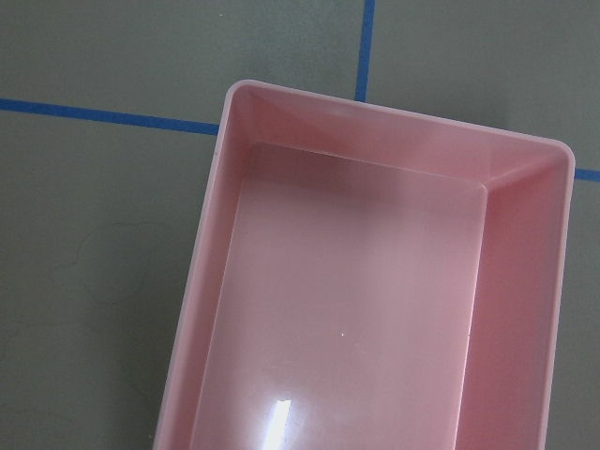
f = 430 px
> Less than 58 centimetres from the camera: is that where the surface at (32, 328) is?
Yep.
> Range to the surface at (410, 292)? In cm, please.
Close to 38.5 centimetres.
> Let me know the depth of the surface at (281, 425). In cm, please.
Its depth is about 36.5 centimetres.
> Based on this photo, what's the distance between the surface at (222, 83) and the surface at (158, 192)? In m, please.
Approximately 0.114 metres.
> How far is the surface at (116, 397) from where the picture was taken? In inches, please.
The depth is 14.2 inches.
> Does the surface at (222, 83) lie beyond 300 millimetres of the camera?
Yep.
